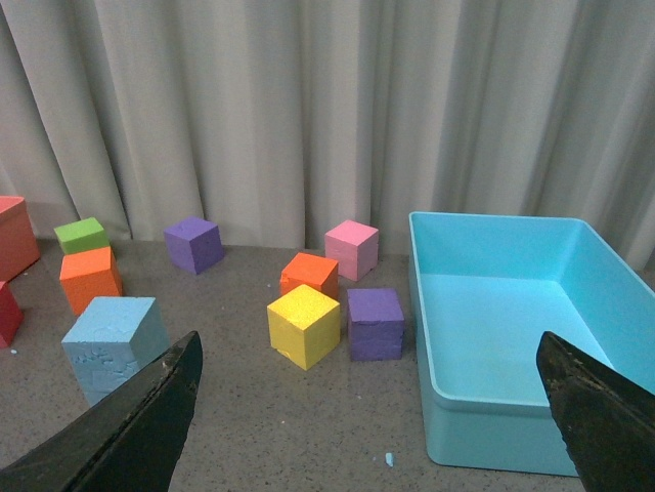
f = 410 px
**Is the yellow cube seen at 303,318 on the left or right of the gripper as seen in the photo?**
Left, judging by the image.

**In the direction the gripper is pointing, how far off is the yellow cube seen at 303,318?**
That'd be 10.6 in.

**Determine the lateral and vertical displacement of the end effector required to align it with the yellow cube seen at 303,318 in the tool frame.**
Move the gripper 1.4 in to the left and 8.4 in down.

